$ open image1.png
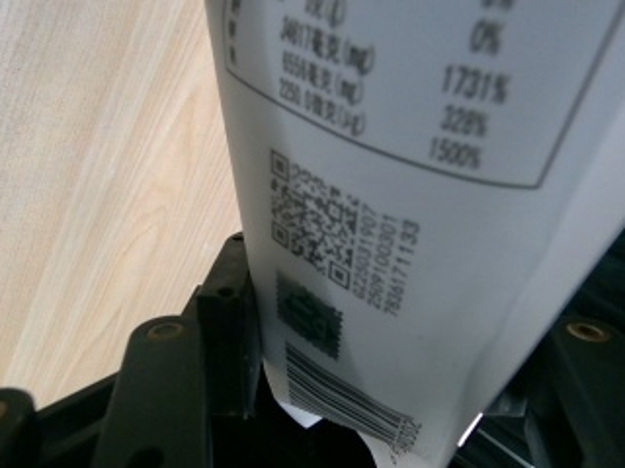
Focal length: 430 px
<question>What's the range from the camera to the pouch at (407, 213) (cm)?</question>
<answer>About 5.5 centimeters</answer>
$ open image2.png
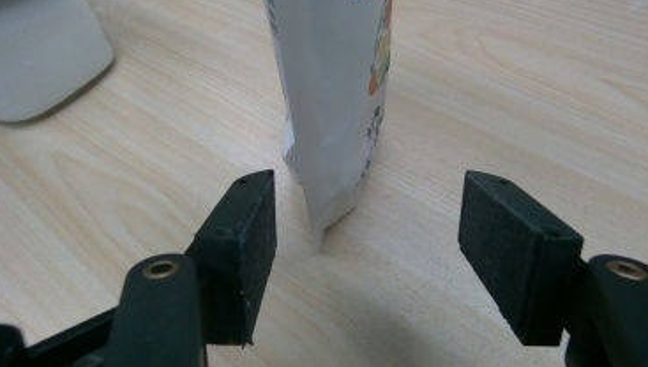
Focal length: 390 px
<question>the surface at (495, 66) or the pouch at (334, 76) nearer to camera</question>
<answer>The pouch at (334, 76)</answer>
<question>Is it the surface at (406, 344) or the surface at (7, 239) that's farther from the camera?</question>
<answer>The surface at (7, 239)</answer>
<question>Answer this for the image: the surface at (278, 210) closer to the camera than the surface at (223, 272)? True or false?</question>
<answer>False</answer>
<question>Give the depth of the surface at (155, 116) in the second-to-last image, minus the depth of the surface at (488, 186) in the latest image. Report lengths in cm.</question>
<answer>13.7 centimeters</answer>
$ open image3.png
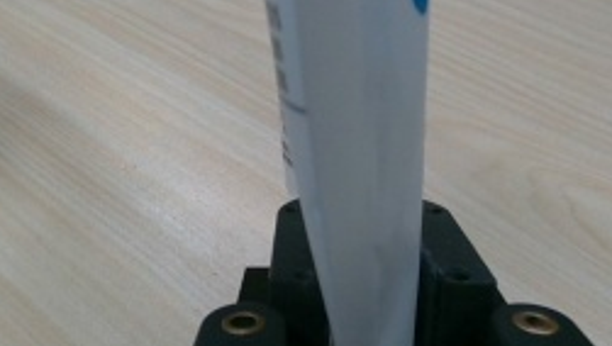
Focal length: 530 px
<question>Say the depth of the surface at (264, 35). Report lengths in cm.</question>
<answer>About 24.9 centimeters</answer>
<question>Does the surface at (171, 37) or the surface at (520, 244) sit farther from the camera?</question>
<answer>The surface at (171, 37)</answer>
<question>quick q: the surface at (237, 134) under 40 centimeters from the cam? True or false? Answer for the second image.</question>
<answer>True</answer>
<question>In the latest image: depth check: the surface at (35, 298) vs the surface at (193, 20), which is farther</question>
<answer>The surface at (193, 20)</answer>
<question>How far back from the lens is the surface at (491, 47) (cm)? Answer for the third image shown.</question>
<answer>About 25.4 centimeters</answer>
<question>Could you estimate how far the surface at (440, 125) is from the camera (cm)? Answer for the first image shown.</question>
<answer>About 4.7 centimeters</answer>
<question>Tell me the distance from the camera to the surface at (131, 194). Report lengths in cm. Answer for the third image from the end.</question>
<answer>About 24.2 centimeters</answer>
